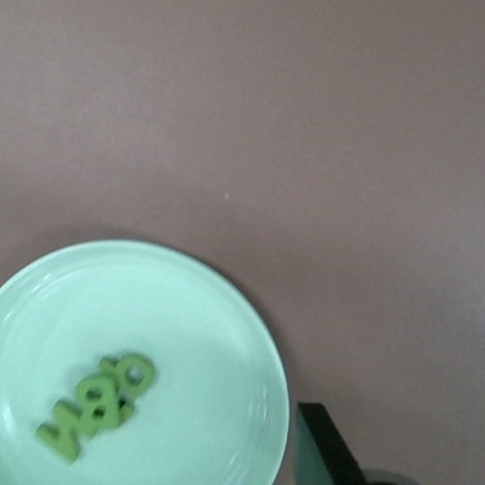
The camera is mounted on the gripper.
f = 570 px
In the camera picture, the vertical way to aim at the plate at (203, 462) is down.
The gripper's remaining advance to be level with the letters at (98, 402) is 0.173 m.
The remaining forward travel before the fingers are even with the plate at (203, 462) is 0.176 m.
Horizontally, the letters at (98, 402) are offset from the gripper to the left.
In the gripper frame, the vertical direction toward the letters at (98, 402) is down.
